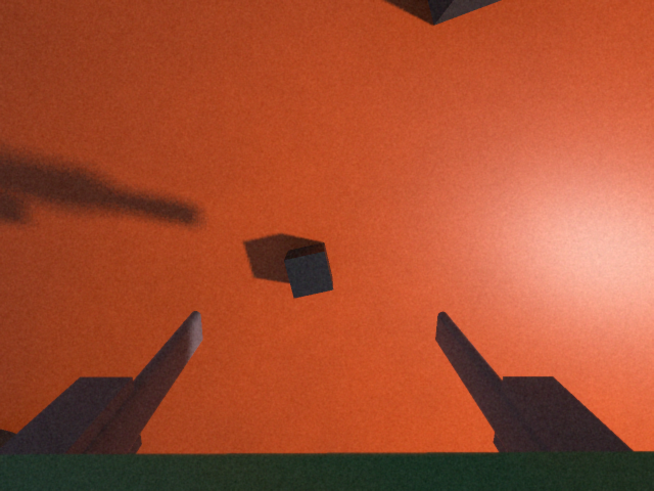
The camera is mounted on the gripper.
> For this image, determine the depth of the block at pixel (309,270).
~0.238 meters
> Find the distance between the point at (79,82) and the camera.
~0.237 meters
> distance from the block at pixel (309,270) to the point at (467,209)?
~0.128 meters
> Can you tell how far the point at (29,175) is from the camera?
~0.251 meters
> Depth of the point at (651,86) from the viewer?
~0.240 meters
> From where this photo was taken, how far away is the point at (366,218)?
~0.259 meters
